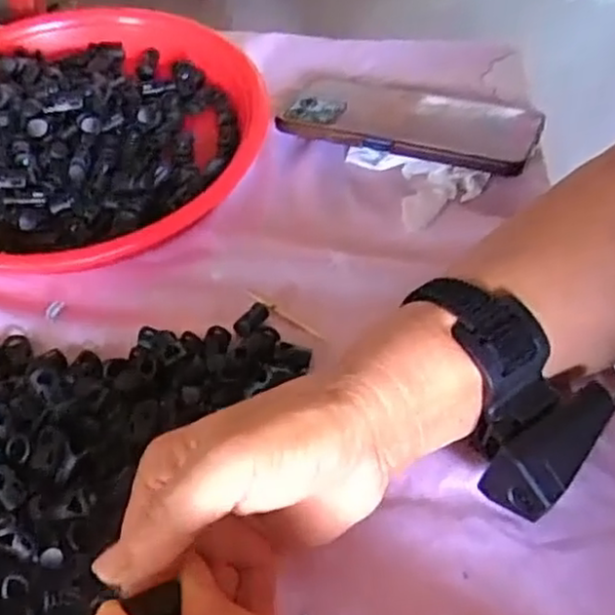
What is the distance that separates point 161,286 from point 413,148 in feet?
0.59

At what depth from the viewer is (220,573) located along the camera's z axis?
0.880 ft

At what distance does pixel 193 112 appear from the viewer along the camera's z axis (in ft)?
1.61

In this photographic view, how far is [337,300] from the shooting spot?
0.39 metres

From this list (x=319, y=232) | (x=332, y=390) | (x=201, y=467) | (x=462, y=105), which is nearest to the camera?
(x=201, y=467)

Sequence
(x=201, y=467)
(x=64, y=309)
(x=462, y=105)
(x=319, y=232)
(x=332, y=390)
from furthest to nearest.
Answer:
(x=462, y=105) → (x=319, y=232) → (x=64, y=309) → (x=332, y=390) → (x=201, y=467)

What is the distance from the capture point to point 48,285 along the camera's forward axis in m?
0.40

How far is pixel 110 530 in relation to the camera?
11.77 inches

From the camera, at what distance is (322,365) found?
364mm

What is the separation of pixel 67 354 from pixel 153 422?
0.244 ft

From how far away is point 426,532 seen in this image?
1.026 ft

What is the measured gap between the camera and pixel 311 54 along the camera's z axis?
54.4 cm

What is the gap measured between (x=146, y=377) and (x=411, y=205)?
194 millimetres

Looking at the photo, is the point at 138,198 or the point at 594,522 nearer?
the point at 594,522

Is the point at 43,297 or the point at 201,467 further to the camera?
the point at 43,297

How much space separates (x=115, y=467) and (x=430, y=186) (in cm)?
25.6

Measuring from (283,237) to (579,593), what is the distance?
24.1 centimetres

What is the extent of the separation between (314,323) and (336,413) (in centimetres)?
13.4

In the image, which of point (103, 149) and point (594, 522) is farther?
point (103, 149)

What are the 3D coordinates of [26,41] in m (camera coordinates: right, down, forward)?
(-0.211, -0.198, 0.528)

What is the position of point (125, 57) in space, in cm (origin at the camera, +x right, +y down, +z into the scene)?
(-13.9, -18.9, 53.9)

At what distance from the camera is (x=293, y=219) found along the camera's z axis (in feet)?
1.42

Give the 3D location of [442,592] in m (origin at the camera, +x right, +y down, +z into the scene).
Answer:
(0.058, 0.123, 0.297)
